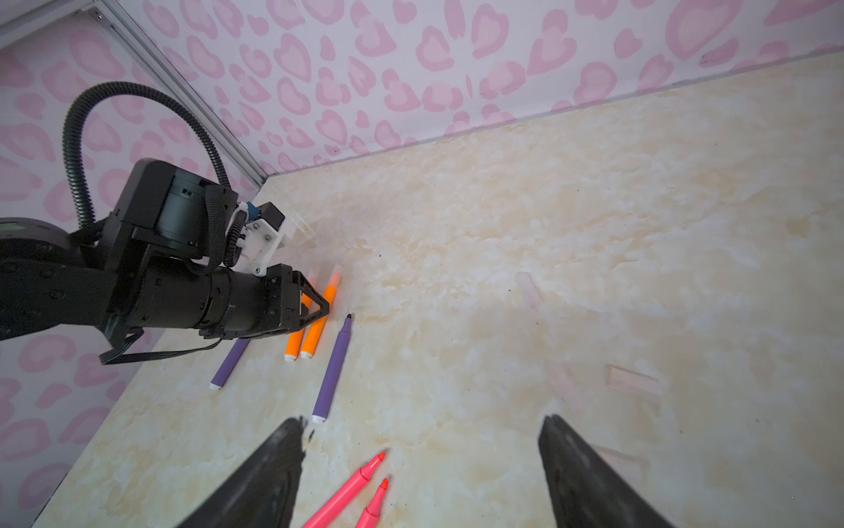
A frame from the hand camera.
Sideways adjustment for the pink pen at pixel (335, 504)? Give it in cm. Left by 7.5 cm
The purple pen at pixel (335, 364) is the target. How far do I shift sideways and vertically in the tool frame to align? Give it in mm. Left by 98 mm; down by 173 mm
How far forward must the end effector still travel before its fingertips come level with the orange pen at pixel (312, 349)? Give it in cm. Roughly 23.9 cm
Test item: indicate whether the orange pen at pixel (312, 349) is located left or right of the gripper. Left
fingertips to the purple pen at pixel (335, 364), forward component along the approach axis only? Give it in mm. Roughly 207 mm
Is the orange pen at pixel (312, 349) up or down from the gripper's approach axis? Down
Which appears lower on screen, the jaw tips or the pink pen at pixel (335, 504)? The pink pen at pixel (335, 504)
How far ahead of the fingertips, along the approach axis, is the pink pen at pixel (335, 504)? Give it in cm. Roughly 8.8 cm
